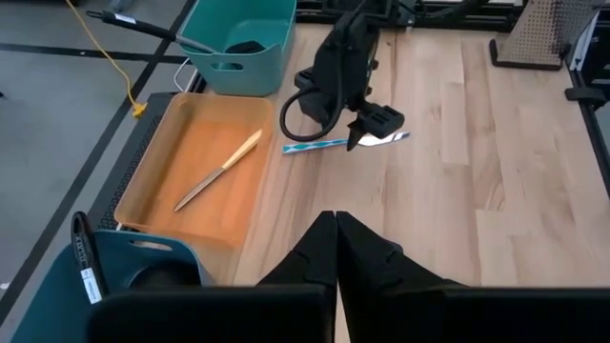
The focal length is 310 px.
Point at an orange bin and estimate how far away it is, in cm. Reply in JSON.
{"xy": [211, 122], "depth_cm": 60.0}
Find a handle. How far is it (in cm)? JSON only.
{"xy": [251, 143], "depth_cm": 55.1}
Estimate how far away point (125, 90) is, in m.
1.90
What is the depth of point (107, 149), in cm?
167.6
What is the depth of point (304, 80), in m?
0.47
